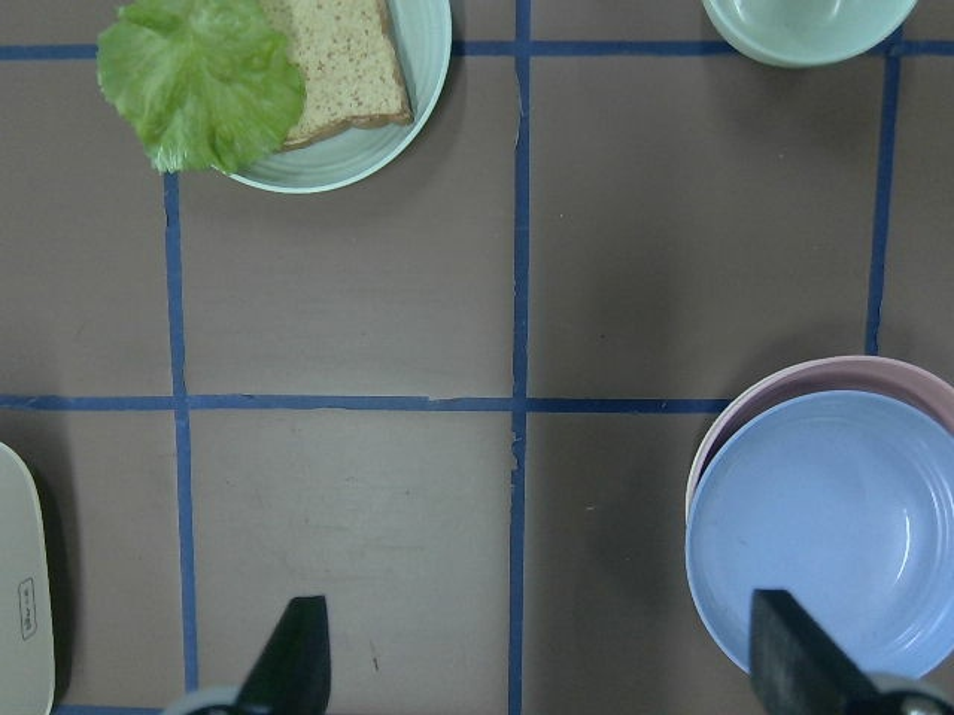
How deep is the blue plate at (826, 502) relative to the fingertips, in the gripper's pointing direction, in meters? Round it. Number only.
0.32
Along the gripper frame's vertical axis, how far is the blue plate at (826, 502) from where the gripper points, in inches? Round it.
down by 3
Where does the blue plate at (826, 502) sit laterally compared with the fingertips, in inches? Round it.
right by 9
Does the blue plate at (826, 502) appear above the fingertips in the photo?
yes
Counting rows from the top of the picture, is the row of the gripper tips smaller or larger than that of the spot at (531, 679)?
smaller
